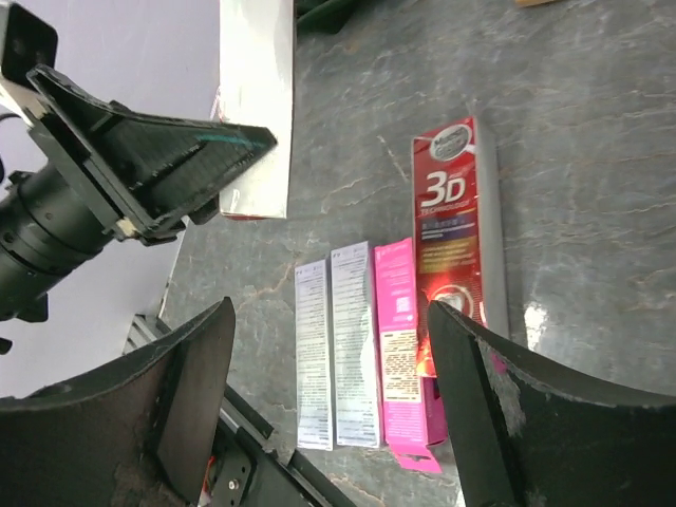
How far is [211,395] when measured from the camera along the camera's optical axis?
12.2 cm

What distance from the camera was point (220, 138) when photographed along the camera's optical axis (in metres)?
0.232

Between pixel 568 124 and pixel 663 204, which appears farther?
pixel 568 124

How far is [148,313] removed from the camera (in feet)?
2.444

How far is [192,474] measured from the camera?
0.344ft

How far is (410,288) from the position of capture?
32.8cm

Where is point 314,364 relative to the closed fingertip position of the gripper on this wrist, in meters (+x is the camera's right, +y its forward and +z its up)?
(-0.018, 0.227, -0.080)

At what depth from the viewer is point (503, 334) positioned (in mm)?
293

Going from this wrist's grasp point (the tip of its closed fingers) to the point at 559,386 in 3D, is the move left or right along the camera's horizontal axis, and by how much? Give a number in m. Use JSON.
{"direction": "right", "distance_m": 0.042}

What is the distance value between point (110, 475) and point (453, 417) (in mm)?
88

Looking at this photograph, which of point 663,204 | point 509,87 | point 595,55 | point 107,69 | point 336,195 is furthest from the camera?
point 107,69

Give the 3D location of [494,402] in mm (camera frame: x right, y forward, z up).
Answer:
(34, 88, -32)

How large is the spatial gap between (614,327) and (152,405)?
27.9 cm

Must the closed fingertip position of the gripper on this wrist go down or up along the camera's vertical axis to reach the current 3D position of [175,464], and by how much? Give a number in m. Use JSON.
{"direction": "down", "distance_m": 0.027}

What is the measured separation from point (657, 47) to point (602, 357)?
21.0 centimetres

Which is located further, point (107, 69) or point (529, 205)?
point (107, 69)

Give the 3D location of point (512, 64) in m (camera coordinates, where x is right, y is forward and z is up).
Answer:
(0.148, 0.342, 0.158)

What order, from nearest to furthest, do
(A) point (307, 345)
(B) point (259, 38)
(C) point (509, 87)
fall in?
(B) point (259, 38) → (C) point (509, 87) → (A) point (307, 345)

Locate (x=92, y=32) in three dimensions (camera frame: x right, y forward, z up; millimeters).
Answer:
(-348, 583, 317)

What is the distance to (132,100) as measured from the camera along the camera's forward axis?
0.641 metres

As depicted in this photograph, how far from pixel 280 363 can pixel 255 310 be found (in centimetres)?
8.2

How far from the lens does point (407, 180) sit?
0.393 metres

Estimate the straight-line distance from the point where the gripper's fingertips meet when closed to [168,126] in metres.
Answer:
0.151

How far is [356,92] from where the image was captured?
1.519ft

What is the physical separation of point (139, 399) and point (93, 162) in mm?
183

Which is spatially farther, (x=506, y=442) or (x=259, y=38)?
(x=259, y=38)

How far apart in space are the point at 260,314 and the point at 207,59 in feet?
1.546
